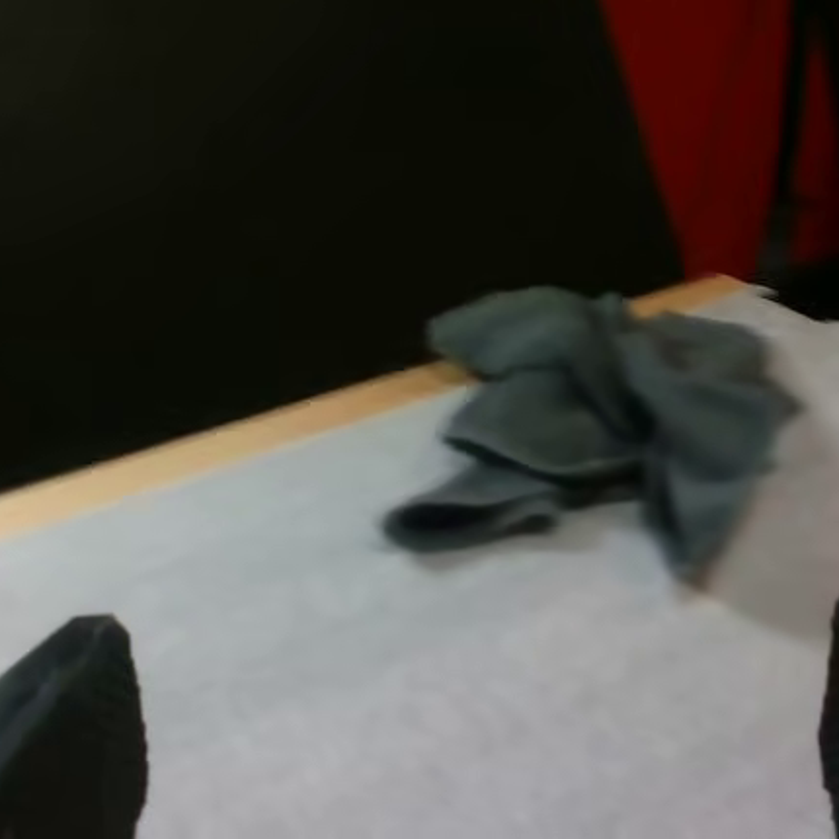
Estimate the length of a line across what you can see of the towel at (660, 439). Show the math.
True span ≈ 20.5 cm
Opposite edges: (456, 416), (770, 452)
Span in pixels = √((770 - 456)² + (452 - 416)²) = 316 px
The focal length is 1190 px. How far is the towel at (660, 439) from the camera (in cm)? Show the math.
Distance from the camera = focal length · true span / span in pixels = 1190 · 20.5 / 316 = 77.2 cm
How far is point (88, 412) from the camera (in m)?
1.309
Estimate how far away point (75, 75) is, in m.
1.191
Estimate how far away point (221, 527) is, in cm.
75.7
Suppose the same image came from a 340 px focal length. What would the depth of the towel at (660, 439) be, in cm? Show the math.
Distance from the camera = focal length · true span / span in pixels = 340 · 20.5 / 316 = 22.1 cm
